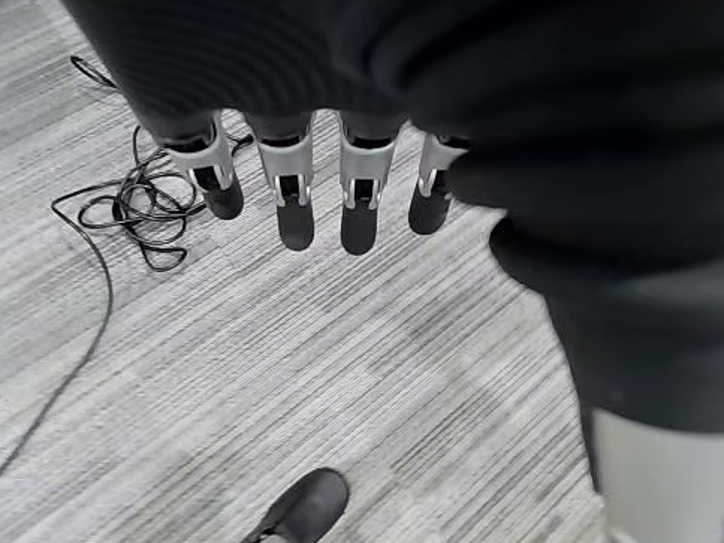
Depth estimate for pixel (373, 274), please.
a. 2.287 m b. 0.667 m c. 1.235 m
b. 0.667 m

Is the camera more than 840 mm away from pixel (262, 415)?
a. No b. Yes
a. No

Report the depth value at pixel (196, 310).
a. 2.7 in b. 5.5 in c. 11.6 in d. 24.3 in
d. 24.3 in

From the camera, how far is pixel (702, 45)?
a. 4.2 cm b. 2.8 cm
a. 4.2 cm

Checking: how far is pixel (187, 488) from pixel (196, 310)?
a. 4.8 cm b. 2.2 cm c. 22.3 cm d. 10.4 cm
c. 22.3 cm

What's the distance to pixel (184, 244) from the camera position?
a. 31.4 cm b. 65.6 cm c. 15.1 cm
b. 65.6 cm

